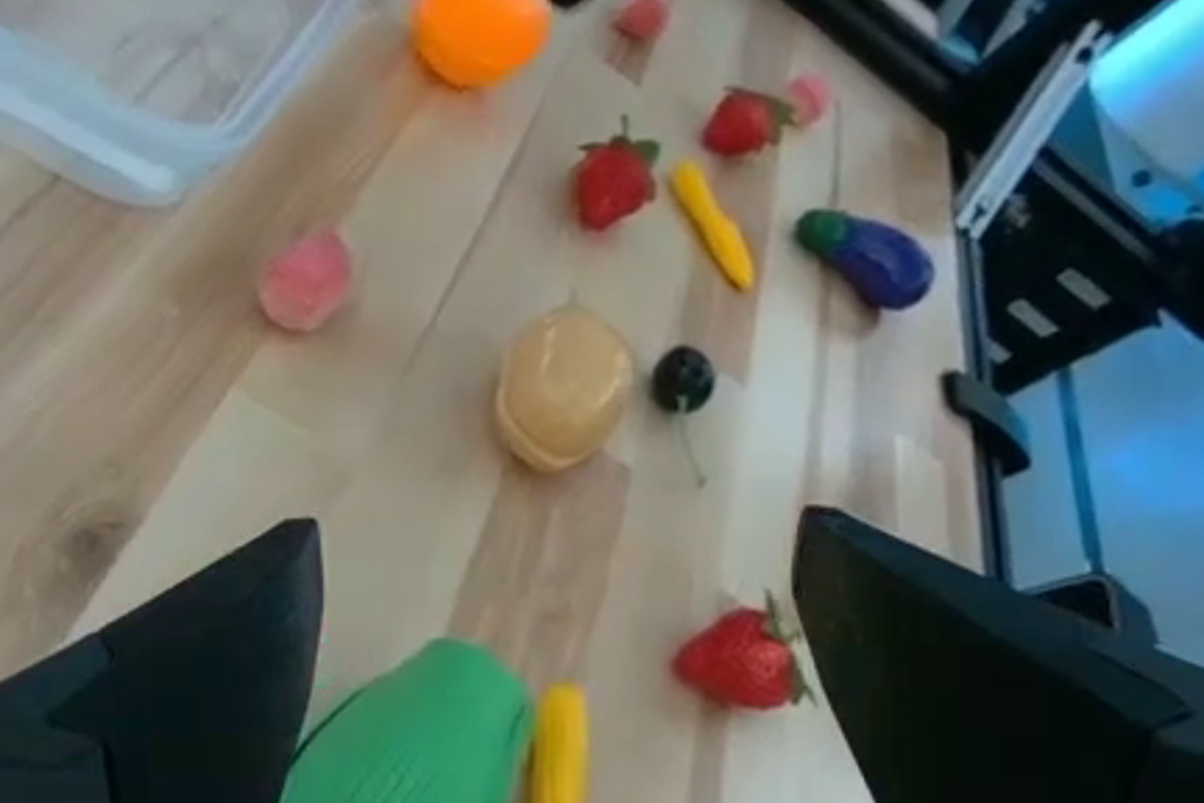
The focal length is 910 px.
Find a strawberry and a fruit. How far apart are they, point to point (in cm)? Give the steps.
Strawberry: at (614, 174), depth ≈ 37.0 cm
Fruit: at (483, 1), depth ≈ 35.4 cm
Difference across the image ≈ 8.4 cm
Depth difference = 37.0 - 35.4 = 1.6 cm
Straight-line distance = sqrt(difference across the image^2 + depth difference^2) = sqrt(8.4^2 + 1.6^2) = 8.6 cm
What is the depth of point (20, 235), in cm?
25.3
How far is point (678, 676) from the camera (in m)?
0.29
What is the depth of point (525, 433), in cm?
28.6
